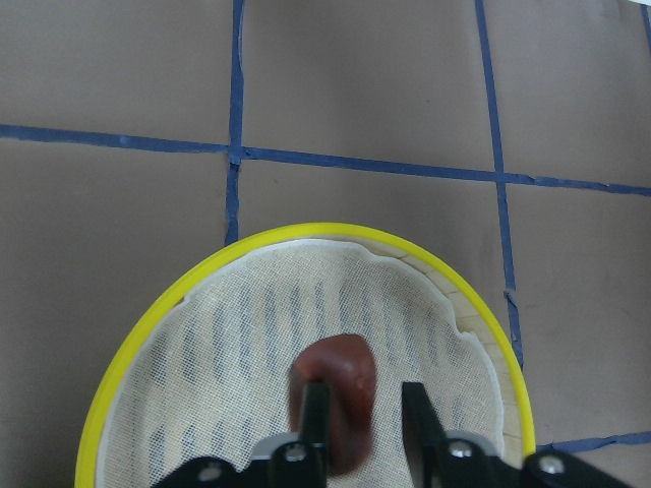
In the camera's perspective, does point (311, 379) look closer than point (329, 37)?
Yes

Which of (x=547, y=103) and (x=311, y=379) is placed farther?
(x=547, y=103)

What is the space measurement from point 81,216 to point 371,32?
287mm

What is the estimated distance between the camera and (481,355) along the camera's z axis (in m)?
0.27

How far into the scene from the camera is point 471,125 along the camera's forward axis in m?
0.43

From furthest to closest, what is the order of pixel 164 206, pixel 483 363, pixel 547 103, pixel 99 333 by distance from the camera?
pixel 547 103 > pixel 164 206 > pixel 99 333 > pixel 483 363

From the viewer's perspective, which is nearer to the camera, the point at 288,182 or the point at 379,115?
the point at 288,182

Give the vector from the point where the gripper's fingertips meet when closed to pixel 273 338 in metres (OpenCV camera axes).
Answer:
(-0.041, -0.009, 0.088)

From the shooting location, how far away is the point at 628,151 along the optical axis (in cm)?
49.0

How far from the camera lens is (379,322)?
0.885 feet

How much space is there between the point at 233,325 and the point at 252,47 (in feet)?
0.81

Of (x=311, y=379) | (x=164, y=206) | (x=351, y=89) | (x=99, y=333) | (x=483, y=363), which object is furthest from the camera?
(x=351, y=89)

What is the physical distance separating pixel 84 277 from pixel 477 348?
25.1cm

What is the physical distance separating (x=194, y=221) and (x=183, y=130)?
0.07 metres

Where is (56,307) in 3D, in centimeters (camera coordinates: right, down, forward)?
(-17.4, 4.0, 30.2)

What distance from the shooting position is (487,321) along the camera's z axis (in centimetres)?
25.6

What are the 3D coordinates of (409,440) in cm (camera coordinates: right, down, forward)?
(2.5, 6.0, 14.5)

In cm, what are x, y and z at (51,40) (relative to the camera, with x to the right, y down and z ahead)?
(-19.7, -14.7, 33.4)

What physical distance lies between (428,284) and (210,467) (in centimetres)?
18.2

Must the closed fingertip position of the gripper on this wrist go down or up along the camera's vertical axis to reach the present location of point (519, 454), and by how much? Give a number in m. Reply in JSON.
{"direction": "down", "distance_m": 0.054}

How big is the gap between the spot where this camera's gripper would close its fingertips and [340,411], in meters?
0.02

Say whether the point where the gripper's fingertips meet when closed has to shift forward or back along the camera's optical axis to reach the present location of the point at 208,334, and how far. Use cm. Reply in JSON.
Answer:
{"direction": "forward", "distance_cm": 6.9}

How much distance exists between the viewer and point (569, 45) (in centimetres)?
49.6

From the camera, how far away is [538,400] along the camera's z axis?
396mm

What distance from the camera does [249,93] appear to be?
37.3cm

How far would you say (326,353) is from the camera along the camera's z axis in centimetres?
18.6

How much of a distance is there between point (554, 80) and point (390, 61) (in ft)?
0.60
